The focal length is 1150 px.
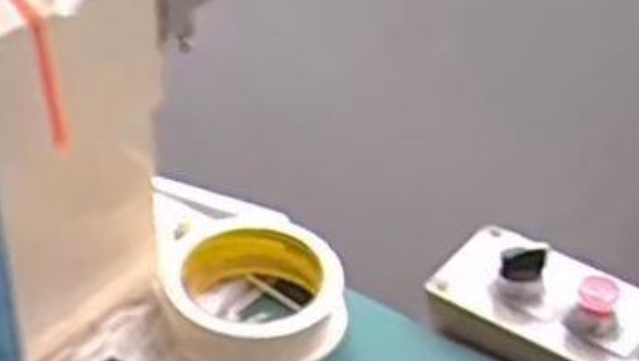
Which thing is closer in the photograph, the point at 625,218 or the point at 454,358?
the point at 454,358

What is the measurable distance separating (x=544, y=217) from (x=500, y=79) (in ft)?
0.61

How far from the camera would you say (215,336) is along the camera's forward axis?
61.2 centimetres

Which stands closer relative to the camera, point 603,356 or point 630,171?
point 603,356

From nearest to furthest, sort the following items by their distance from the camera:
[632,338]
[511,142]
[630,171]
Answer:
[632,338], [630,171], [511,142]

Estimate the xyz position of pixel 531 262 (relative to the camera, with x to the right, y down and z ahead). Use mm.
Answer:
(120, 47, 649)

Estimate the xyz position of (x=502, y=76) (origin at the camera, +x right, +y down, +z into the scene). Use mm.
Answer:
(212, -121, 1330)

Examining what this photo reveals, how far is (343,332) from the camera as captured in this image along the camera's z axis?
0.64 meters

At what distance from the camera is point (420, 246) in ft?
5.30

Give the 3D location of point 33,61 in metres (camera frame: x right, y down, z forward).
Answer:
(-0.131, -0.055, 0.535)

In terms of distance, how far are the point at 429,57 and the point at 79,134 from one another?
2.925ft

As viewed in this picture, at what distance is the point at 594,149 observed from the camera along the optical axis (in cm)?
123.6

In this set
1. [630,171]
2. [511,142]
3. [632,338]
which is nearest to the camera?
[632,338]

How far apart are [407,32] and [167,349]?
2.957ft

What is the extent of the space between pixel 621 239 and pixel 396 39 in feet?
1.33

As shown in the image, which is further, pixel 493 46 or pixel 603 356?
pixel 493 46

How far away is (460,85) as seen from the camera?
4.723ft

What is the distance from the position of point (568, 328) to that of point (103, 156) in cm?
26.9

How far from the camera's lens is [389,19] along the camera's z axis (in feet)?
4.84

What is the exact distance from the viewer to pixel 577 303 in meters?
0.62

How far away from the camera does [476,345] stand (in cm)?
64.2

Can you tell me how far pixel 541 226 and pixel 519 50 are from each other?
26.8 centimetres

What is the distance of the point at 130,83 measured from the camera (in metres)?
0.61
